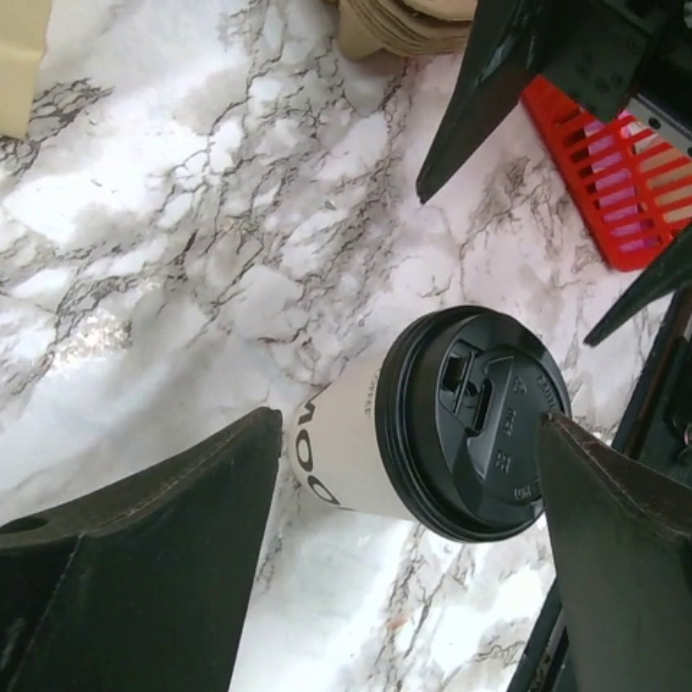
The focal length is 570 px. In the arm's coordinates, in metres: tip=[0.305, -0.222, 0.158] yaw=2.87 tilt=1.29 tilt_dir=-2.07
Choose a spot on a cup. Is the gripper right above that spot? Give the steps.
Cup: at (421, 436)
Where the gripper would land: (226, 477)
Gap right in the picture ≈ 0.024 m
Gap up in the picture ≈ 0.004 m
Picture right, in the arm's axes = (cos(yaw), sin(yaw)) = (cos(2.87), sin(2.87)) = (-0.963, 0.268)
Picture up, in the arm's axes = (-sin(yaw), cos(yaw)) = (-0.268, -0.963)
Move = gap right * picture right + gap up * picture up = 0.024 * (-0.963, 0.268) + 0.004 * (-0.268, -0.963) = (-0.024, 0.003) m
New position = tip + move = (0.305, -0.222) + (-0.024, 0.003) = (0.281, -0.219) m
Length of the move = sqrt((-0.024)^2 + 0.003^2) = 0.024 m
Lined up (within 0.02 m)? 0.024 >= 0.02, so no
